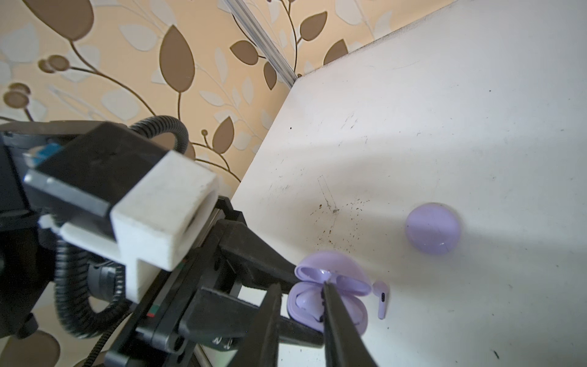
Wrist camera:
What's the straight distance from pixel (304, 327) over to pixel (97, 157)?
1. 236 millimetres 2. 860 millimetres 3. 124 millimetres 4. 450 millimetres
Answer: 3
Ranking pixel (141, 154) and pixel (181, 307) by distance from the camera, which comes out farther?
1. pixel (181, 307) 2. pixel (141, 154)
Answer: 1
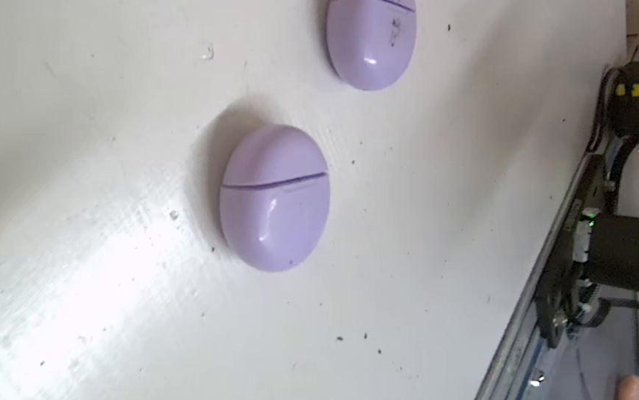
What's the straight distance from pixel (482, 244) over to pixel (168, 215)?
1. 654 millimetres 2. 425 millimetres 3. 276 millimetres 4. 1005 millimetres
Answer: 3
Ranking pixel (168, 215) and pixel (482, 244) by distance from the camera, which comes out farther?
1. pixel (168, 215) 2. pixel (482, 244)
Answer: 2
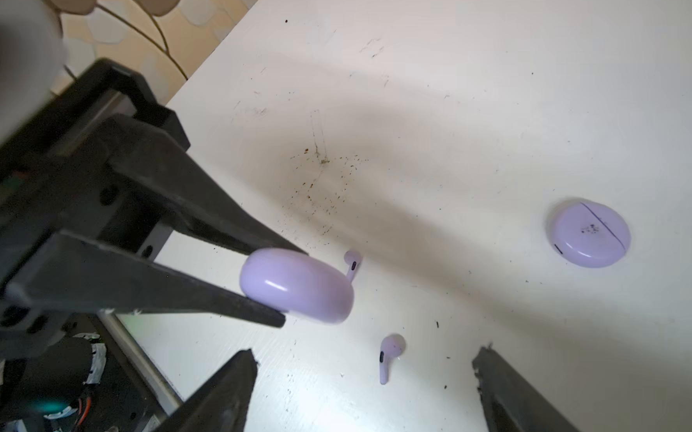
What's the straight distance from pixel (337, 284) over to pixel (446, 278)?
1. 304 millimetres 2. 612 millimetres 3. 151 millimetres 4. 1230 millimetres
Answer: 3
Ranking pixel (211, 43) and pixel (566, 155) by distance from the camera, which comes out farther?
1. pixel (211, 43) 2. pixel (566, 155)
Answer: 1
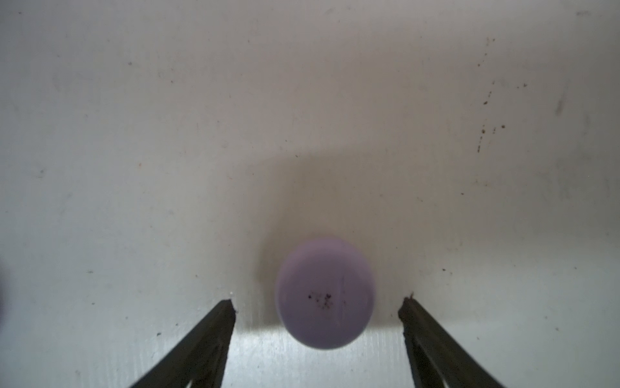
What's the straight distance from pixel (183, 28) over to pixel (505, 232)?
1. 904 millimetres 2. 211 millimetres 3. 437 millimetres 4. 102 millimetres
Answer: 2
